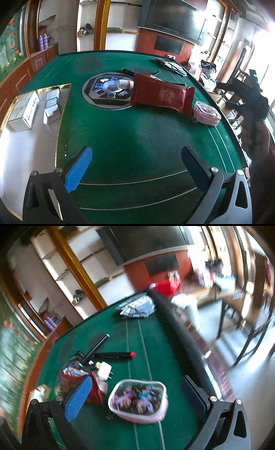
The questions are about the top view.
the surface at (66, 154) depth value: 152 millimetres
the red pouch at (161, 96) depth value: 253 millimetres
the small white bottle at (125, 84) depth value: 291 millimetres
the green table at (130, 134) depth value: 211 millimetres
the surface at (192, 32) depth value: 1152 millimetres
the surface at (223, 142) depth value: 238 millimetres
